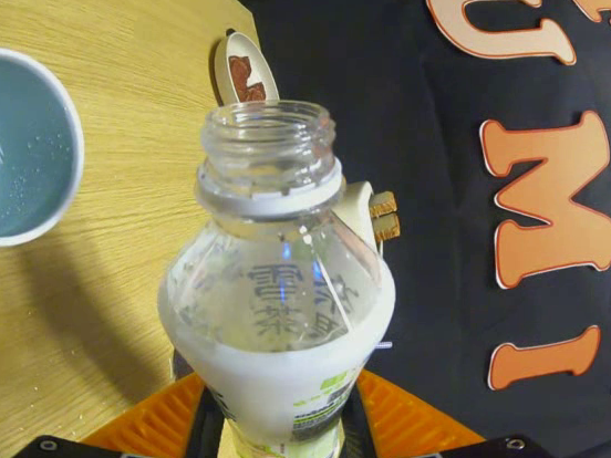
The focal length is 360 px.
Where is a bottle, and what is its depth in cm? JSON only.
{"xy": [278, 283], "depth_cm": 7.9}
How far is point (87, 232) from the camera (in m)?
0.26
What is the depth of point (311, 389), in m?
0.08
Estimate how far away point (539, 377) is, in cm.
59.9
